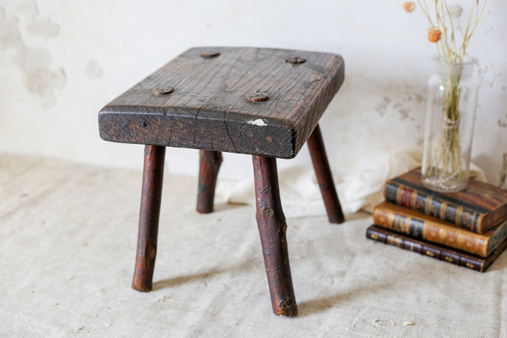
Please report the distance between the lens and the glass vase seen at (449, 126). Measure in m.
around 1.276 m
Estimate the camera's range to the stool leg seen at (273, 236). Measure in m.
around 1.097 m
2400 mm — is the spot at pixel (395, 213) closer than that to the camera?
yes
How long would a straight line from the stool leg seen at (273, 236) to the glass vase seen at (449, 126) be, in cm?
around 38.7 cm
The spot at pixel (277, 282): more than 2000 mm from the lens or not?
no
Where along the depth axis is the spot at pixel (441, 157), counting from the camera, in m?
around 1.312 m
